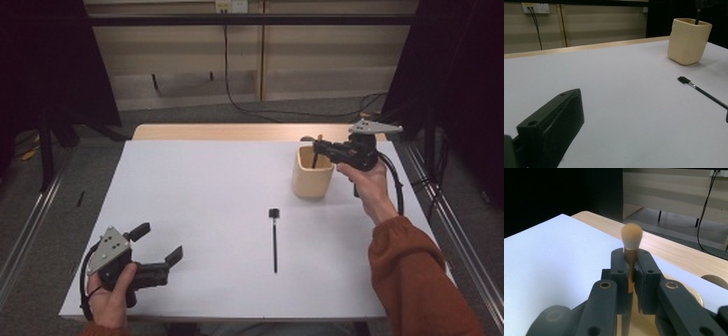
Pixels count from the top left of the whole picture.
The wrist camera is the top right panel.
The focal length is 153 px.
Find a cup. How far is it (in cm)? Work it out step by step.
Pixel: (689, 42)
Edge pixels: (670, 37), (705, 46)
Size in the image = √((705 - 670)² + (46 - 37)²) = 36 px
True size ≈ 9.6 cm
Depth = focal length · true size / size in the image = 153 · 9.6 / 36 = 40.8 cm
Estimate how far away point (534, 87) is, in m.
0.277
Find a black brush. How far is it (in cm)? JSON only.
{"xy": [701, 91], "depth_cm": 31.8}
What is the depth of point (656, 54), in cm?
47.8
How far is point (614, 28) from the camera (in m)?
1.663
